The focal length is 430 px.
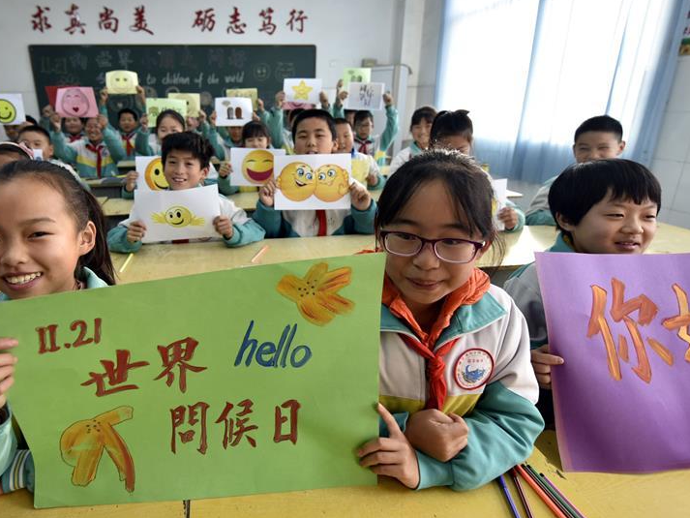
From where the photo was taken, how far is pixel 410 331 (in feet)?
2.71

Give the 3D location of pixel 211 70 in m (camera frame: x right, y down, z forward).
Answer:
(-2.07, -2.92, 6.83)

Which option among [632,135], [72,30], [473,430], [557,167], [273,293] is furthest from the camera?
[72,30]

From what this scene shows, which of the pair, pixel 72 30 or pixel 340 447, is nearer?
pixel 340 447

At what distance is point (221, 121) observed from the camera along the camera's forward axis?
4.22m

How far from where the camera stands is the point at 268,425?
2.15 ft

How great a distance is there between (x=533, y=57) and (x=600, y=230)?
396cm

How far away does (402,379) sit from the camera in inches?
32.9

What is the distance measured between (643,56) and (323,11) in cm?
490

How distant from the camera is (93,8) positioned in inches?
254

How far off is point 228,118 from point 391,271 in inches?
151

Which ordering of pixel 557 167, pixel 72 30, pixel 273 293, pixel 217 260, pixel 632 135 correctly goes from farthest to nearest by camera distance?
1. pixel 72 30
2. pixel 557 167
3. pixel 632 135
4. pixel 217 260
5. pixel 273 293

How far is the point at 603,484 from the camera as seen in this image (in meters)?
0.71

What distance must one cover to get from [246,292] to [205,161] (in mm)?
1896

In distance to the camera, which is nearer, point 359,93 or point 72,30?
point 359,93

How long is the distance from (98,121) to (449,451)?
5556 mm

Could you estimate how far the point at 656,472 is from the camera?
73cm

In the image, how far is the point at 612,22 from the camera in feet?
11.6

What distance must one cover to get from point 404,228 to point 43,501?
0.72 meters

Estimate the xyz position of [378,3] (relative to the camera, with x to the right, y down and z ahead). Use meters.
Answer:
(0.53, -3.96, 6.86)

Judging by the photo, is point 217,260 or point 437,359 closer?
point 437,359

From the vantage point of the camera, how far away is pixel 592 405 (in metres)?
0.77

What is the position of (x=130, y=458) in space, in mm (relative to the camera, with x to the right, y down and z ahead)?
(-322, 299, 642)
